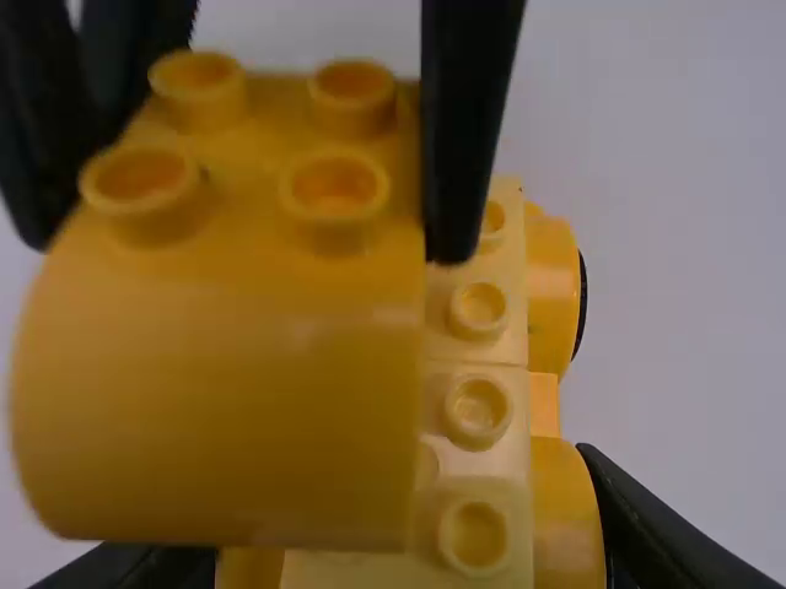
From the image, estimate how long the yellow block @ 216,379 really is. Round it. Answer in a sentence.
I'd put the yellow block @ 216,379 at 0.05 metres.
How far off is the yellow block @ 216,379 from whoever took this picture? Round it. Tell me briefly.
0.04 metres, roughly.
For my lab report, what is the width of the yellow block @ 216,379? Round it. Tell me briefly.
roughly 0.03 metres
